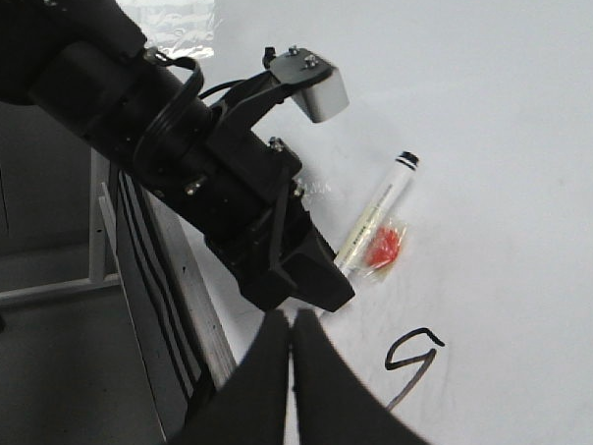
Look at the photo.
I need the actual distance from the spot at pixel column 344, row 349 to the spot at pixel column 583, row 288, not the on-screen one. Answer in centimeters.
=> 14.3 cm.
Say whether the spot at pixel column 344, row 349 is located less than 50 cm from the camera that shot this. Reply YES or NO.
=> YES.
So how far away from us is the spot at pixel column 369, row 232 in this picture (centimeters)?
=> 33.6 cm.
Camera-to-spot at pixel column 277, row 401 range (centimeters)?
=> 7.4 cm.
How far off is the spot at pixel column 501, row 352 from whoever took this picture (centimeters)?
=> 27.3 cm.
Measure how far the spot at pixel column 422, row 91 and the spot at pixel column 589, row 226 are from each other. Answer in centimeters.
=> 15.3 cm.
